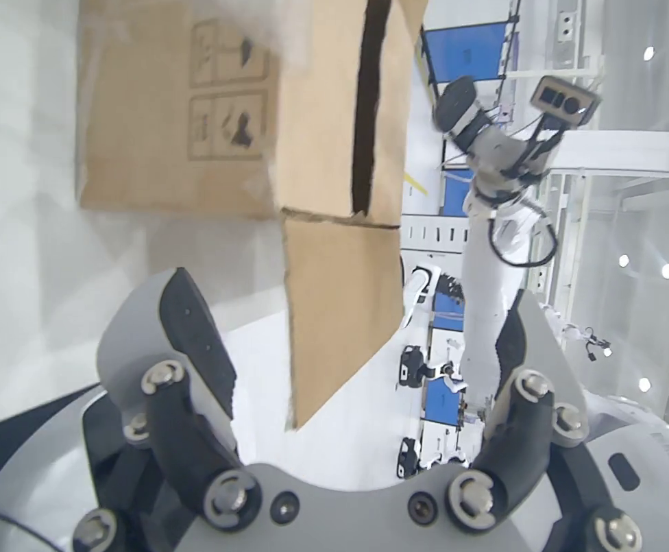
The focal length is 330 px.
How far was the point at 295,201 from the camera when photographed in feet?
0.59

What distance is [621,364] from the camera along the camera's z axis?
503.6 cm

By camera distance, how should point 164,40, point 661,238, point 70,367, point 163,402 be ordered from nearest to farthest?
point 163,402, point 164,40, point 70,367, point 661,238

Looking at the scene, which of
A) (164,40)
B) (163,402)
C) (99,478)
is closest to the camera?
(163,402)

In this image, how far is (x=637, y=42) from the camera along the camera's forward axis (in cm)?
413.3

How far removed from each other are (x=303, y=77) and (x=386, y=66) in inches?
8.07

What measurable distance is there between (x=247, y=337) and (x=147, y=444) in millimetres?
1526

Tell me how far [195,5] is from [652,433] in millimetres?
635

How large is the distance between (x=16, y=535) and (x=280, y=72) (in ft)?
2.17

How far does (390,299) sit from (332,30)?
25.7 centimetres

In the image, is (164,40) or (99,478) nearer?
(164,40)

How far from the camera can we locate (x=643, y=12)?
13.138 ft

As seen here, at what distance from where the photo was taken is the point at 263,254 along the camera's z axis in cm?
44.0

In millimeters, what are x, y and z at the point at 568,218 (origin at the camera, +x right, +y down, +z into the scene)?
(4267, -1055, 5654)

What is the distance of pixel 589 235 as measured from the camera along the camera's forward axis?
5405mm

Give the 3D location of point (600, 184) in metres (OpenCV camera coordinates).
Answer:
(4.564, -1.573, 5.219)

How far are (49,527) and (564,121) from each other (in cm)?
86.2

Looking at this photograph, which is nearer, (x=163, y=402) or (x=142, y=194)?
(x=163, y=402)

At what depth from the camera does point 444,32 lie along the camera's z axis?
337.2cm

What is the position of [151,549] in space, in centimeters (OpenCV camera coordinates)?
(-3.9, 5.8, 6.7)

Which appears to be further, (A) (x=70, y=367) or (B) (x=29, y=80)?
(A) (x=70, y=367)

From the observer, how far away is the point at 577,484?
66 millimetres

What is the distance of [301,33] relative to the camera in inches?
6.45
